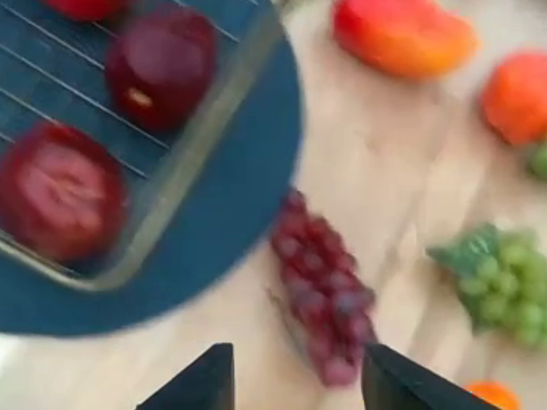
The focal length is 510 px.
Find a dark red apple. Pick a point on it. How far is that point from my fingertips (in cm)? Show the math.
Where the fingertips would meet: at (298, 365), depth ≈ 11.0 cm
Dark red apple: at (161, 53), depth ≈ 32.3 cm
Forward = object depth − fingertip depth = 32.3 − 11.0 = 21.3 cm
Right of the fingertips ≈ -6.7 cm
Down from the fingertips ≈ -16.1 cm
Straight-line distance = √(forward² + right² + down²) = √(21.3² + (-6.7)² + (-16.1)²) = 27.5 cm
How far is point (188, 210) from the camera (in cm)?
36.3
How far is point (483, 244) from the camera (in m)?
0.383
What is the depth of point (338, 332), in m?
0.330
